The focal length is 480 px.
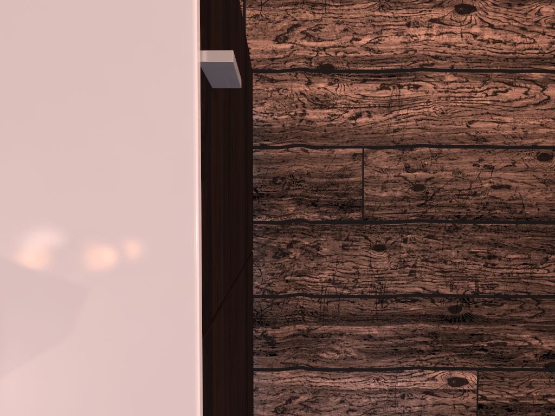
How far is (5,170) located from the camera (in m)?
0.29

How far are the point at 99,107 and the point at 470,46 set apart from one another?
117cm

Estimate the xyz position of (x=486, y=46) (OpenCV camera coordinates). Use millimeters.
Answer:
(533, -460, 1225)

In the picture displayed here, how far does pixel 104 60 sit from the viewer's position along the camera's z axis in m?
0.29

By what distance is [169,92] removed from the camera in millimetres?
294

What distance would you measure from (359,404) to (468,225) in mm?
549

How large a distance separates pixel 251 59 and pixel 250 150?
1.42 feet

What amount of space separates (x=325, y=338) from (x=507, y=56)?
2.83 feet

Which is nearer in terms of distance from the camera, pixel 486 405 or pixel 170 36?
pixel 170 36

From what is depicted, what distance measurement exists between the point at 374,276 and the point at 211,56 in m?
1.00

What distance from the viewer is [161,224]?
11.6 inches

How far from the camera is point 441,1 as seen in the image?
123 cm

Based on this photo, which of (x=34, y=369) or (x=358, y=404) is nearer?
(x=34, y=369)

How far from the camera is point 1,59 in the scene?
29cm

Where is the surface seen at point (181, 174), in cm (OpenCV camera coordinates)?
(-6, -3, 29)

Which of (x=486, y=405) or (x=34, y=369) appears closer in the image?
(x=34, y=369)

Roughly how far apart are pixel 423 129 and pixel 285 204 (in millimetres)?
401

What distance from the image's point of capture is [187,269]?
0.30 metres

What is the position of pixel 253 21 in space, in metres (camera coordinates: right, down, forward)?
(-0.06, -0.53, 1.23)

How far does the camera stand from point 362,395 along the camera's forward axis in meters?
1.27

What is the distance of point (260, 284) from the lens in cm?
124
